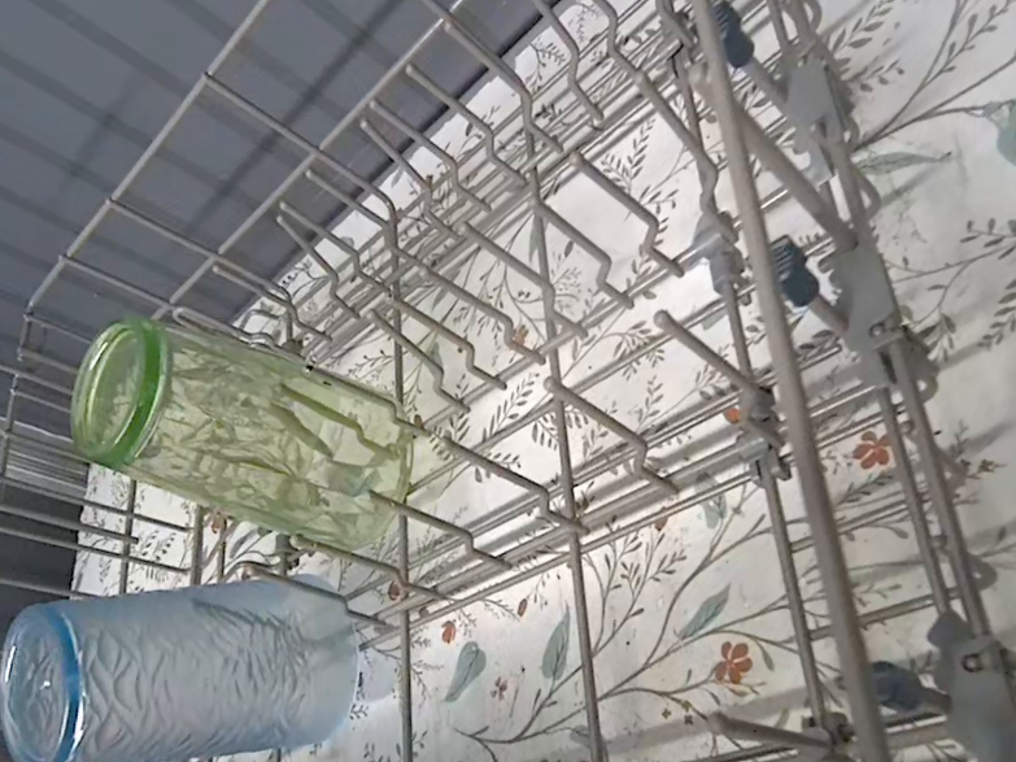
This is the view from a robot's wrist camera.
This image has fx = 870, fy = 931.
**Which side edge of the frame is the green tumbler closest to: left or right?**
left

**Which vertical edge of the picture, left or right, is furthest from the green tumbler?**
right

